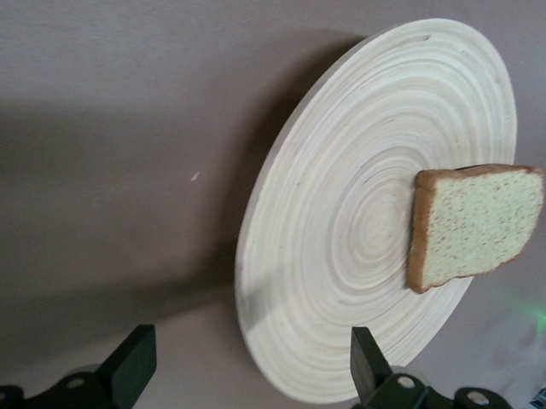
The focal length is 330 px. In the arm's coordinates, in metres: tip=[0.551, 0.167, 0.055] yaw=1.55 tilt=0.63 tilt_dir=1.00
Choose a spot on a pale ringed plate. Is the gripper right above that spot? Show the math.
Pale ringed plate: pixel (340, 256)
Spot straight below the gripper: (237, 311)
Gap right in the image ≈ 0.101 m
Gap up in the image ≈ -0.014 m (measured parallel to the ground, though from here the point appears above the landing spot)
Image right, in the arm's axes = (cos(yaw), sin(yaw)) = (cos(1.55), sin(1.55)) = (0.021, 1.000)
Image up, in the arm's axes = (-sin(yaw), cos(yaw)) = (-1.000, 0.021)
Move = gap right × image right + gap up × image up = 0.101 × (0.021, 1.000) + (-0.014) × (-1.000, 0.021) = (0.016, 0.101) m
Target = tip + move = (0.551, 0.167) + (0.016, 0.101) = (0.567, 0.268) m
Length of the move = √(0.016² + 0.101²) = 0.102 m
Lined up (within 0.02 m)? 0.102 ≥ 0.02, so no
